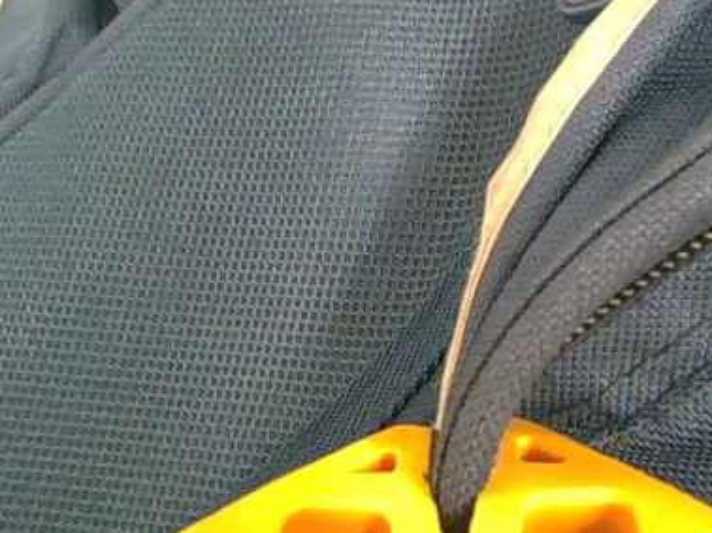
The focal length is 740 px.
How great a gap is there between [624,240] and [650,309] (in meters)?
0.020

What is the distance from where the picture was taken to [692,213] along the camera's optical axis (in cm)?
7.9

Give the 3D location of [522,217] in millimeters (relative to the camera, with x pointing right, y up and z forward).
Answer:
(21, 6, 92)

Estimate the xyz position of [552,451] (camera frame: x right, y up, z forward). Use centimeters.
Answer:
(2.2, -2.0, 8.1)

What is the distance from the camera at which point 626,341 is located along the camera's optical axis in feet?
0.317

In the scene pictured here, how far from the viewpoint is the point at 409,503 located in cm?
7.3

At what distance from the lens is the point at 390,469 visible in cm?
8.1

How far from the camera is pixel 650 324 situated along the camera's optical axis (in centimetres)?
9.6

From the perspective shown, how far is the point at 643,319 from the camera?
96mm

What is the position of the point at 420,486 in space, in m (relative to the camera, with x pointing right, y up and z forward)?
(0.007, -0.022, 0.076)

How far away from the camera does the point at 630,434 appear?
98 millimetres

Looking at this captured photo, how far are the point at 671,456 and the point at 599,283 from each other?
0.032m

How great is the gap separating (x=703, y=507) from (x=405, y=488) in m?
0.028

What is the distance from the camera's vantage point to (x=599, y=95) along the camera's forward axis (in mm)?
92

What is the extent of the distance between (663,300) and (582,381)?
0.015m

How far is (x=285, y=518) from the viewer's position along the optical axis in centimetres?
7.3
